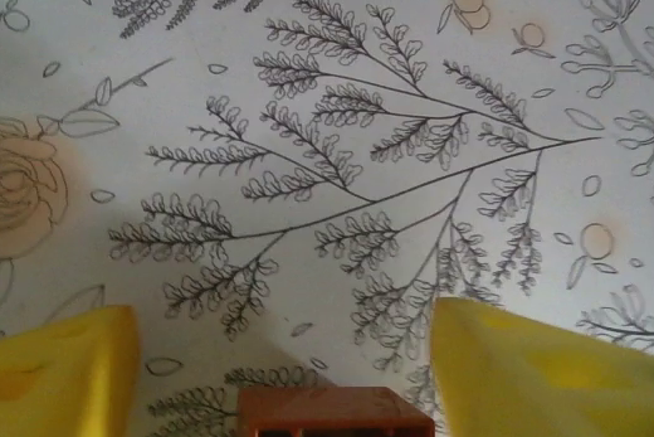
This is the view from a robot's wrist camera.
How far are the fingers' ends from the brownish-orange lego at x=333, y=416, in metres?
0.018
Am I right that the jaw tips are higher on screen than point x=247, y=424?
yes
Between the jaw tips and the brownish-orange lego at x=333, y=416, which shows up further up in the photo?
the jaw tips
